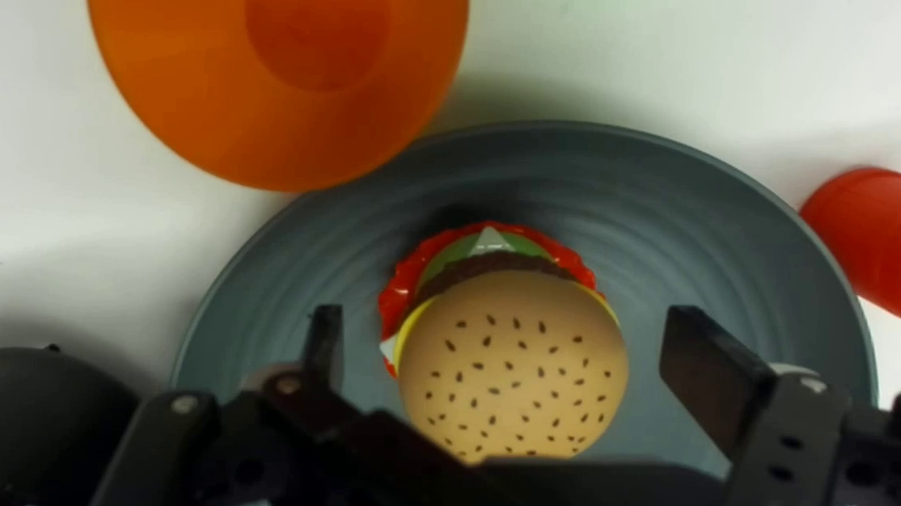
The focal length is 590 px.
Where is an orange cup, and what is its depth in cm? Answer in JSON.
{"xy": [189, 103], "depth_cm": 14.6}
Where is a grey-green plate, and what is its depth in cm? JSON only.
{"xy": [706, 224], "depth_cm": 20.3}
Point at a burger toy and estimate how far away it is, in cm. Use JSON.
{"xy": [513, 369], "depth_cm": 16.1}
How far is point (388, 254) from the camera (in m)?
0.218
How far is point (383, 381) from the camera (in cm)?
24.0
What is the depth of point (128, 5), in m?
0.130
